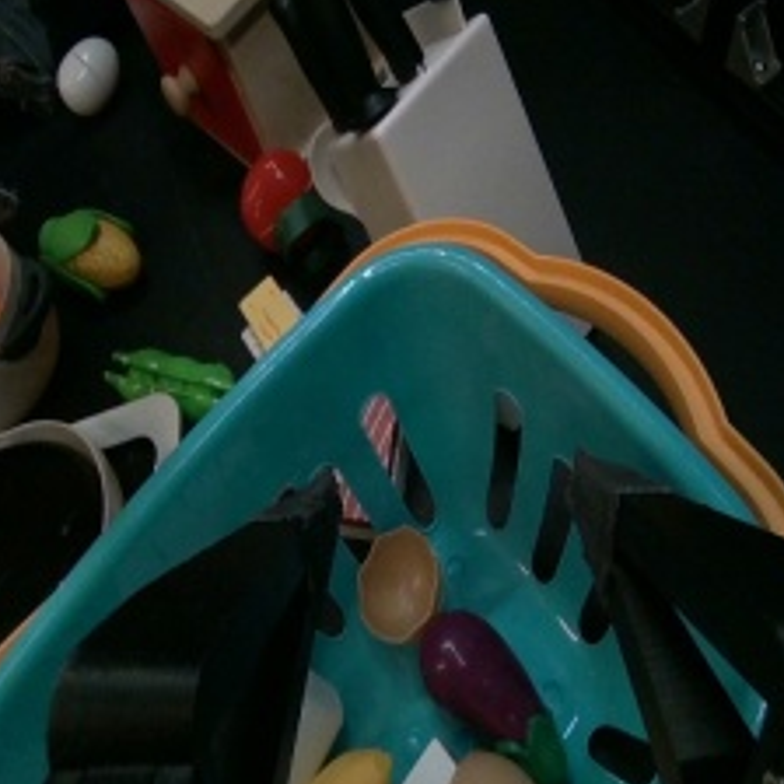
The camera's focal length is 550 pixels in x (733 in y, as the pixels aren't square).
> The teal basket at x=572, y=362 vs the pale tan cupped egg shell at x=400, y=582, which is nearer the lens?
the teal basket
> Wider than 0.7 inches? I mean the pale tan cupped egg shell at x=400, y=582.
yes
> dist the teal basket at x=572, y=362 to the pale tan cupped egg shell at x=400, y=582? Roughly is fine.
roughly 5 inches
